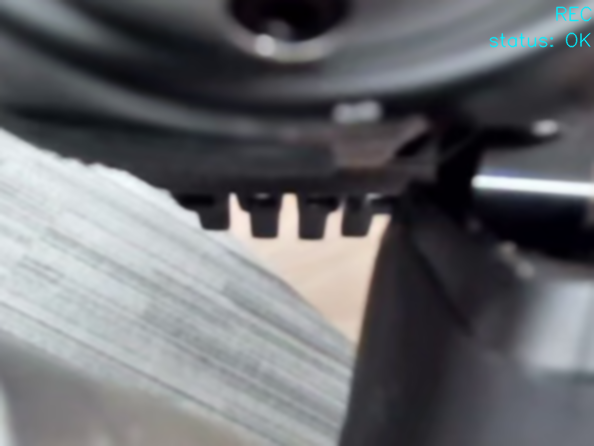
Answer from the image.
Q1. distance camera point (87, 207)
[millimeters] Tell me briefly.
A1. Around 541 millimetres.

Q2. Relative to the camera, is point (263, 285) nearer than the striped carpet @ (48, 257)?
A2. No.

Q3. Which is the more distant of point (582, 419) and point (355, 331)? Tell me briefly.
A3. Point (355, 331).

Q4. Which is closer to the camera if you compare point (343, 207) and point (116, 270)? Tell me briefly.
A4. Point (343, 207), by the look of it.

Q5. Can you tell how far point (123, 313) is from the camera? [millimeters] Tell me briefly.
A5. 512 millimetres or so.

